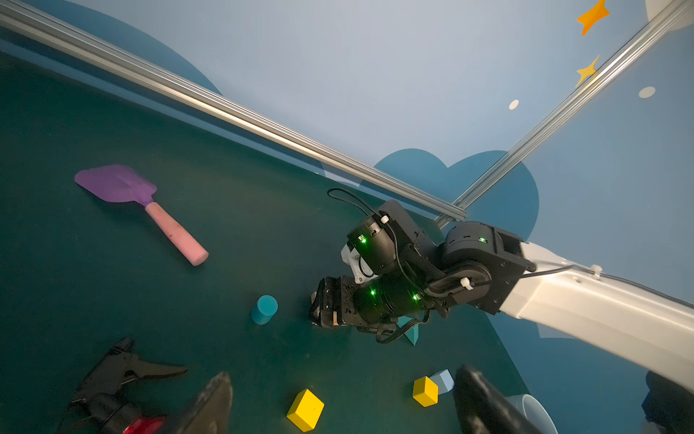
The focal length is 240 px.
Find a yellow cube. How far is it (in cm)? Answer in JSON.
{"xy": [307, 407], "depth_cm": 29.9}
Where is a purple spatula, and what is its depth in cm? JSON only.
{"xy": [114, 183], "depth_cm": 33.0}
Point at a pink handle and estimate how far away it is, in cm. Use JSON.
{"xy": [181, 238], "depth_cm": 33.5}
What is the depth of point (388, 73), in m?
0.58
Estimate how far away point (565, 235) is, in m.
0.69
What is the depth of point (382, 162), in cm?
76.6
